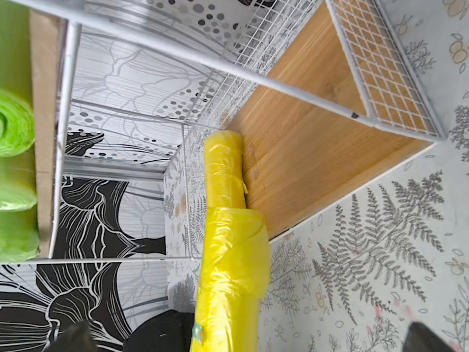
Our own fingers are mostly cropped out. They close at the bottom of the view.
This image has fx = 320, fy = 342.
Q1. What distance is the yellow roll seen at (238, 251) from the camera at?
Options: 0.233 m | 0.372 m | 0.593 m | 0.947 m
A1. 0.233 m

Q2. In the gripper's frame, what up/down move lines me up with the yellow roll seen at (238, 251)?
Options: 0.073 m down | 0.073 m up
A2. 0.073 m down

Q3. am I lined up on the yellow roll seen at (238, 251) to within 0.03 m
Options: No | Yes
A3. No

